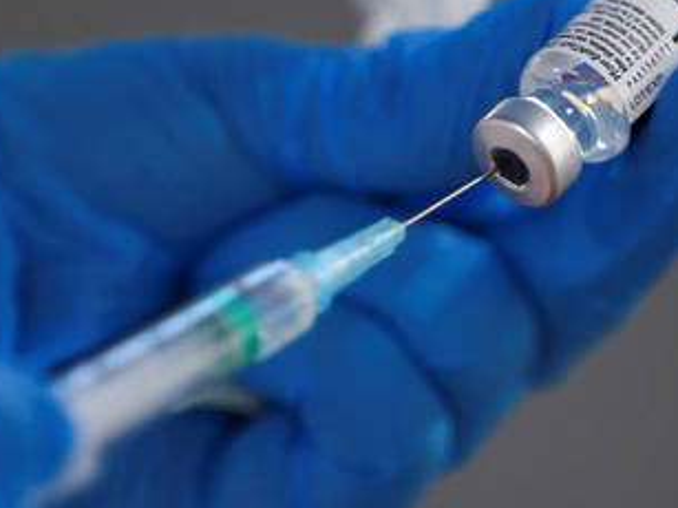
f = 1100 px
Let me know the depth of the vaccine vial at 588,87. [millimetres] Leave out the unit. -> 136
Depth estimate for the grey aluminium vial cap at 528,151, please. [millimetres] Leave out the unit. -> 132
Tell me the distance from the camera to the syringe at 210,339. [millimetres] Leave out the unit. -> 122
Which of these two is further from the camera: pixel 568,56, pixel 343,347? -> pixel 343,347
